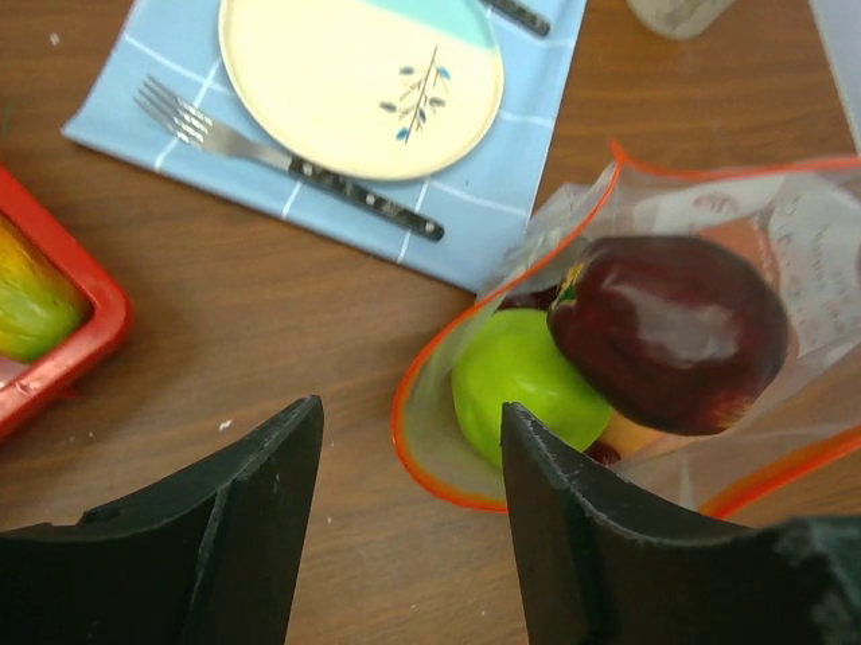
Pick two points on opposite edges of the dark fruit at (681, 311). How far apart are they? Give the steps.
Real size ≈ 7.1 cm
Edge pixels: (613, 407), (726, 249)
Apparent size = sqrt((726 - 613)^2 + (407 - 249)^2) = 194 px
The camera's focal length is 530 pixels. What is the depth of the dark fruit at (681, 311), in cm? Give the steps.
Distance = focal length * real size / apparent size = 530 * 7.1 / 194 = 19.4 cm
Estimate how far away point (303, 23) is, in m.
0.376
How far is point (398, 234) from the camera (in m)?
0.372
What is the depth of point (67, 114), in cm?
32.9
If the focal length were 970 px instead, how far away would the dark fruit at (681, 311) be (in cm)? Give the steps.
Distance = focal length * real size / apparent size = 970 * 7.1 / 194 = 35.5 cm
